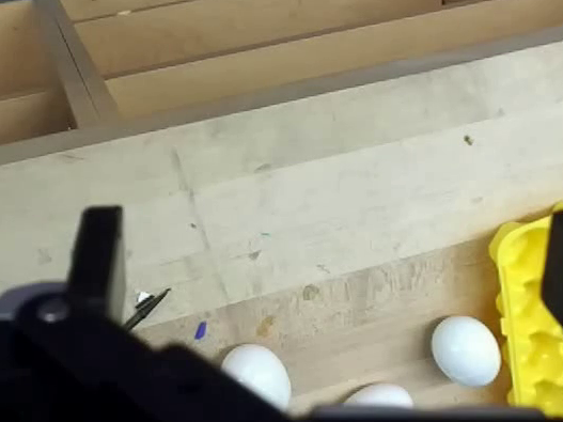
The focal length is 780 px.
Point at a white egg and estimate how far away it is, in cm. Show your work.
Pixel: (464, 340)
Endpoints: (439, 323), (494, 378)
Apparent size = √((494 - 439)² + (378 - 323)²) = 78 px
Actual size ≈ 5.7 cm
Depth = focal length · actual size / apparent size = 780 · 5.7 / 78 = 57.0 cm
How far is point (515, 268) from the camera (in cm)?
57.2
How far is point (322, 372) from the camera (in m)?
0.58
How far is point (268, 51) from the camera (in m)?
0.66
